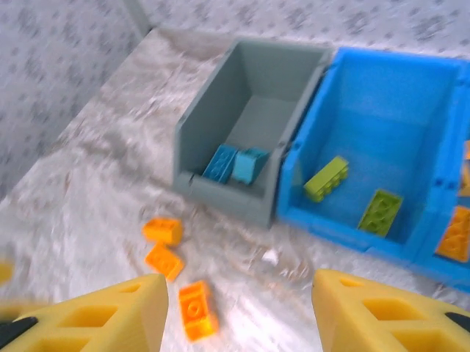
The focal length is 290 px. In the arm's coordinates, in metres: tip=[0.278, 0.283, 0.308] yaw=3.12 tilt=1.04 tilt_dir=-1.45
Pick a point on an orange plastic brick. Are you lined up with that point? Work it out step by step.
Orange plastic brick: at (200, 319)
Where the gripper would land, going straight down: (299, 338)
Gap right in the image ~ -0.106 m
Gap up in the image ~ 0.021 m
Image right, in the arm's axes = (cos(yaw), sin(yaw)) = (cos(3.12), sin(3.12)) = (-1.000, 0.022)
Image up, in the arm's axes = (-sin(yaw), cos(yaw)) = (-0.022, -1.000)
Move = gap right * image right + gap up * image up = -0.106 * (-1.000, 0.022) + 0.021 * (-0.022, -1.000) = (0.106, -0.023) m
Goal = tip + move = (0.278, 0.283) + (0.106, -0.023) = (0.384, 0.260) m
Distance to move = sqrt(0.106**2 + (-0.023)**2) = 0.108 m
Lined up (within 0.02 m)? 0.108 >= 0.02, so no
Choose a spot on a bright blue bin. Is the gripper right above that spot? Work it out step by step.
Bright blue bin: at (384, 110)
Where the gripper would land, going straight down: (299, 338)
Gap right in the image ~ 0.167 m
Gap up in the image ~ 0.290 m
Image right, in the arm's axes = (cos(yaw), sin(yaw)) = (cos(3.12), sin(3.12)) = (-1.000, 0.022)
Image up, in the arm's axes = (-sin(yaw), cos(yaw)) = (-0.022, -1.000)
Move = gap right * image right + gap up * image up = 0.167 * (-1.000, 0.022) + 0.290 * (-0.022, -1.000) = (-0.173, -0.286) m
Goal = tip + move = (0.278, 0.283) + (-0.173, -0.286) = (0.105, -0.003) m
Distance to move = sqrt((-0.173)**2 + (-0.286)**2) = 0.334 m
Lined up (within 0.02 m)? 0.334 >= 0.02, so no
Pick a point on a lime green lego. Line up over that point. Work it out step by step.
Lime green lego: at (328, 177)
Where the gripper would land, going straight down: (299, 338)
Gap right in the image ~ 0.066 m
Gap up in the image ~ 0.183 m
Image right, in the arm's axes = (cos(yaw), sin(yaw)) = (cos(3.12), sin(3.12)) = (-1.000, 0.022)
Image up, in the arm's axes = (-sin(yaw), cos(yaw)) = (-0.022, -1.000)
Move = gap right * image right + gap up * image up = 0.066 * (-1.000, 0.022) + 0.183 * (-0.022, -1.000) = (-0.070, -0.182) m
Goal = tip + move = (0.278, 0.283) + (-0.070, -0.182) = (0.208, 0.101) m
Distance to move = sqrt((-0.070)**2 + (-0.182)**2) = 0.195 m
Already lined up (within 0.02 m)? 0.195 >= 0.02, so no
